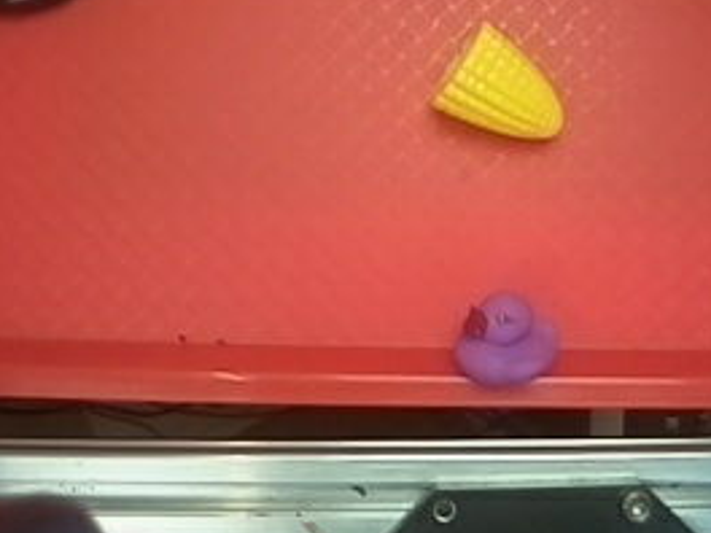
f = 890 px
Question: What's the camera depth reading for the toy corn at (x=502, y=84)? Tell me briefly.
Answer: Roughly 28.0 centimeters.

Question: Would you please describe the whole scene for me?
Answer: A red, tray-like surface fills most of the view, with a yellow toy corn piece near the top and a purple rubber duck at its lower edge. Below it runs a silvery metal rail with a dark bracket attached. Parts of dark objects also show at the top left and bottom left corners.

Question: Guess how far point (x=537, y=219) is from the lens. Tell me briefly.
Answer: Estimated at 30.3 centimeters.

Question: Give me the depth of the tray at (x=55, y=222). Tell me briefly.
Answer: Looks like 32.0 centimeters.

Question: Along the viewing direction, how far away is point (x=6, y=308)? Tell me briefly.
Answer: 32.1 centimeters.

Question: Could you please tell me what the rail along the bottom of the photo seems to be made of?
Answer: The rail seems to be made of shiny, silvery metal.

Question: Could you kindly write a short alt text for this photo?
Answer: A purple toy duck and a yellow toy corn piece on a red surface above a metal rail.

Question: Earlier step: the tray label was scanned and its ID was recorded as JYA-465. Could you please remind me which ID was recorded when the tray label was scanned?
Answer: The ID was JYA-465.

